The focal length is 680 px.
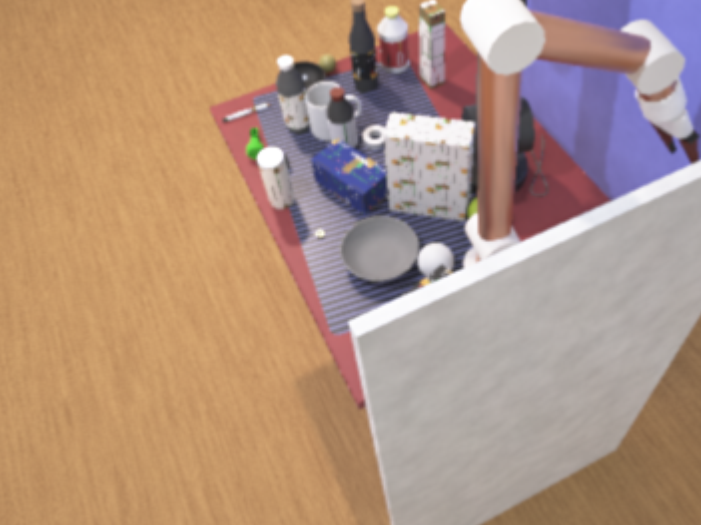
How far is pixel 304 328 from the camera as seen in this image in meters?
2.175

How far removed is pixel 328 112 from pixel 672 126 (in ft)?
2.188

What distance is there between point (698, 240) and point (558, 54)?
349mm

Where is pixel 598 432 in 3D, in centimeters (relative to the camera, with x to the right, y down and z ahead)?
(58.9, 40.3, 159.7)

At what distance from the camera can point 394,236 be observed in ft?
4.399

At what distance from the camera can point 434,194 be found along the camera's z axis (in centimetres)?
131.4

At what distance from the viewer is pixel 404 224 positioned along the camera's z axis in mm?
1325

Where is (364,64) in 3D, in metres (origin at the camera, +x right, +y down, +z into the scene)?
(0.033, -0.451, 1.532)

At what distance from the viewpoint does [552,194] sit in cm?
137.4

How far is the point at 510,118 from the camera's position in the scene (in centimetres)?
91.4

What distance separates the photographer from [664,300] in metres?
1.094

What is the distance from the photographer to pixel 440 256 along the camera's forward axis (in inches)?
48.74

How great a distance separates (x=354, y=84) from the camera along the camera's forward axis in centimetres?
160.6

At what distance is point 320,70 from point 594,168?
2.277 feet

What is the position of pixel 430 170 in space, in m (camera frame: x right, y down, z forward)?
(0.150, -0.173, 1.260)
